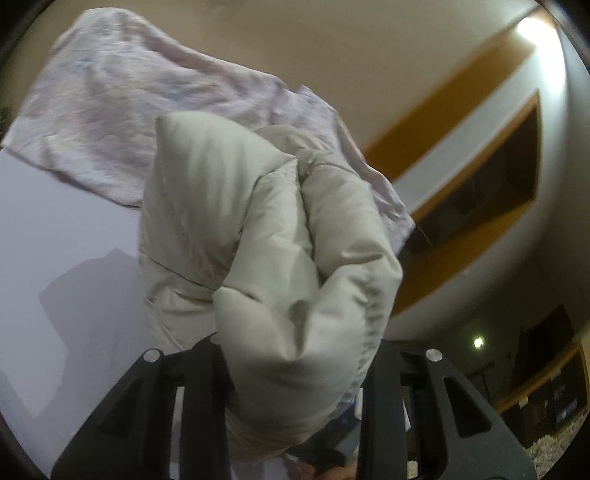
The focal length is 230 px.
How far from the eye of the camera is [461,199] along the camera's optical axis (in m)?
1.38

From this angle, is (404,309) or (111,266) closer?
(111,266)

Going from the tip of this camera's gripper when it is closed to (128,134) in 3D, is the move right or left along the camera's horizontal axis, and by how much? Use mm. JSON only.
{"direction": "left", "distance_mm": 268}

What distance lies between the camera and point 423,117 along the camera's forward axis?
511 millimetres

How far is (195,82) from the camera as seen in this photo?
283mm

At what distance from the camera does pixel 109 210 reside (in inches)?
11.11

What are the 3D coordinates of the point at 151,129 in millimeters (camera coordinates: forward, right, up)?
(282, -231, 182)

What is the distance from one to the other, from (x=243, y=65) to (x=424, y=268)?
1.81 meters

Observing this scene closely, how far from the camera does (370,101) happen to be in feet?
1.55

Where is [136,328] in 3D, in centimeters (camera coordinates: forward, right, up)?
(22.1, -20.0, -11.1)

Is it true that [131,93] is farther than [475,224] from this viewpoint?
No

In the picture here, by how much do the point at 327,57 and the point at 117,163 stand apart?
1.581ft

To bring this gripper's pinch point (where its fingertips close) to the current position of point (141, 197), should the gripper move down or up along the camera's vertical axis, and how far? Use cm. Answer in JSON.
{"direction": "up", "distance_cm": 11.2}

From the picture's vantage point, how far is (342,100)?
466 mm

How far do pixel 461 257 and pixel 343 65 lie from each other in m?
1.67

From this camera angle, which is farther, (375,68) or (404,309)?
(404,309)

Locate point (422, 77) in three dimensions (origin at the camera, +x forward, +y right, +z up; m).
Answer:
(0.416, 0.349, 0.444)

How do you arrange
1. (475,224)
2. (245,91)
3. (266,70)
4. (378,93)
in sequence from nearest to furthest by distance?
1. (245,91)
2. (266,70)
3. (378,93)
4. (475,224)

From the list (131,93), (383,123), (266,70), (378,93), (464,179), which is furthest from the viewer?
(464,179)

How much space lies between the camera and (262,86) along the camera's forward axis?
0.36m

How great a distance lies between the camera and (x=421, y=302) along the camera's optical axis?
155.6cm

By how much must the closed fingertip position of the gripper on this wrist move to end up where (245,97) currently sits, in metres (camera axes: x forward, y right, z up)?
(0.217, -0.089, 0.298)

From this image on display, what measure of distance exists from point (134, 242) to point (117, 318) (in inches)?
5.10

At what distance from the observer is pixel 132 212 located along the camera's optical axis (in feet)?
1.05

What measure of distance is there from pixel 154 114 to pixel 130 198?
14.8cm

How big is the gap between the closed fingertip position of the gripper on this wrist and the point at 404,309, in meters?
1.77
